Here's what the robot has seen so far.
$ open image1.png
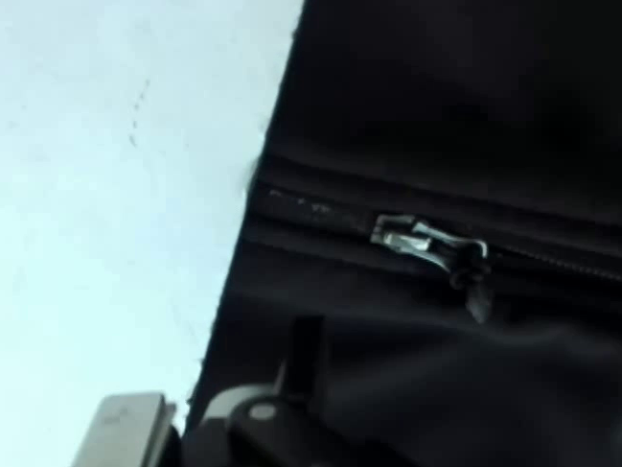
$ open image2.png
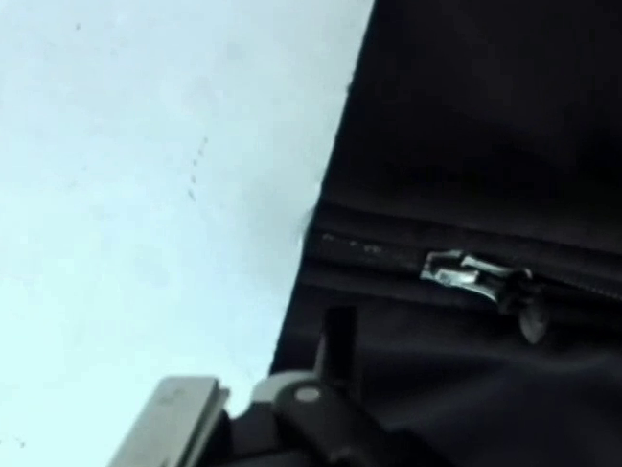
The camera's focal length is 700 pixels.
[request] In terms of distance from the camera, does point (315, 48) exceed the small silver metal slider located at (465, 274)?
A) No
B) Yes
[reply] A)
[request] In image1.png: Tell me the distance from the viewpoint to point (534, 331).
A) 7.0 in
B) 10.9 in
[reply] A)
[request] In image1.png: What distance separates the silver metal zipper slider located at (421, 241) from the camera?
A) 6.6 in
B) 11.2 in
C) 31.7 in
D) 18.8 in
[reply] A)
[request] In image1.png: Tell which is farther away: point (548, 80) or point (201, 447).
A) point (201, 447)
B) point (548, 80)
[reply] B)
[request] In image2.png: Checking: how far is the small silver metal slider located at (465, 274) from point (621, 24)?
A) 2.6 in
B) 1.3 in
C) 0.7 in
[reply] A)
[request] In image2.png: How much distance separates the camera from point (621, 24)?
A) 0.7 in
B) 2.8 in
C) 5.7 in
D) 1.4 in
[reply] C)
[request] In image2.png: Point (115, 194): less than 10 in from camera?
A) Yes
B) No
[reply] A)
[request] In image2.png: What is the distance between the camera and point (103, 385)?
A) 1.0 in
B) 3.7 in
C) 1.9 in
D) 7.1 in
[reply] D)
